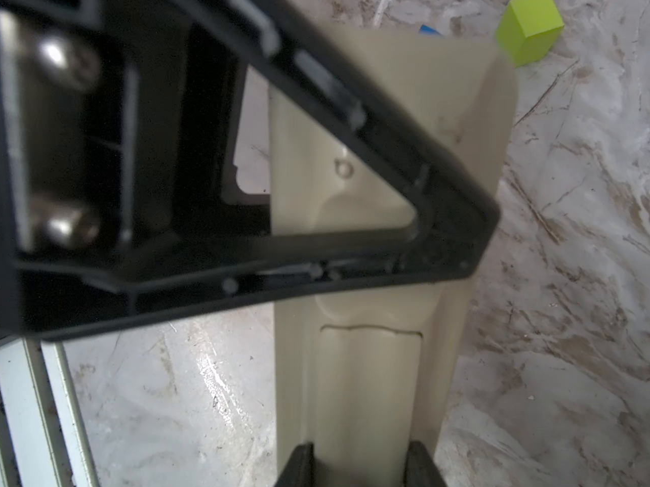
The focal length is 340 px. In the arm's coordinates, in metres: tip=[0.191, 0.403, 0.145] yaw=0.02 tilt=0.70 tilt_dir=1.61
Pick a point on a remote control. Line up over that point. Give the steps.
Remote control: at (370, 386)
Spot straight below the gripper: (354, 460)
Gap right in the picture ≈ 0.004 m
Gap up in the picture ≈ 0.020 m
Picture right, in the arm's axes = (cos(yaw), sin(yaw)) = (cos(0.02), sin(0.02)) = (1.000, 0.020)
Picture up, in the arm's axes = (-sin(yaw), cos(yaw)) = (-0.020, 1.000)
Move = gap right * picture right + gap up * picture up = 0.004 * (1.000, 0.020) + 0.020 * (-0.020, 1.000) = (0.004, 0.020) m
Target = tip + move = (0.191, 0.403) + (0.004, 0.020) = (0.195, 0.423) m
Length of the move = sqrt(0.004^2 + 0.020^2) = 0.02040 m
Already lined up (within 0.02 m)? 0.02040 >= 0.02, so no
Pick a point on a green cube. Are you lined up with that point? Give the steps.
Green cube: at (530, 26)
Spot straight below the gripper: (354, 460)
Gap right in the picture ≈ 0.121 m
Gap up in the picture ≈ 0.232 m
Picture right, in the arm's axes = (cos(yaw), sin(yaw)) = (cos(0.02), sin(0.02)) = (1.000, 0.020)
Picture up, in the arm's axes = (-sin(yaw), cos(yaw)) = (-0.020, 1.000)
Move = gap right * picture right + gap up * picture up = 0.121 * (1.000, 0.020) + 0.232 * (-0.020, 1.000) = (0.116, 0.234) m
Target = tip + move = (0.191, 0.403) + (0.116, 0.234) = (0.307, 0.637) m
Length of the move = sqrt(0.116^2 + 0.234^2) = 0.261 m
Lined up (within 0.02 m)? 0.261 >= 0.02, so no
